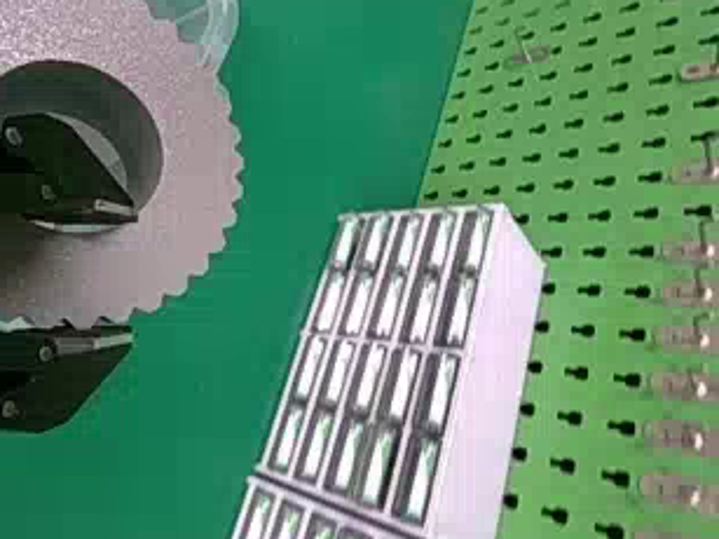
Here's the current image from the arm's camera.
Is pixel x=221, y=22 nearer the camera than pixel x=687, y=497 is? yes
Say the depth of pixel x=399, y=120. about 77.9 cm
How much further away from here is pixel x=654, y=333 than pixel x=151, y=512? about 8.1 cm
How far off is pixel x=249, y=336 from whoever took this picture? about 55.5 cm
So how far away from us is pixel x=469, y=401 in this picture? about 48.6 cm
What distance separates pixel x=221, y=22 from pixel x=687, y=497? about 56.1 cm
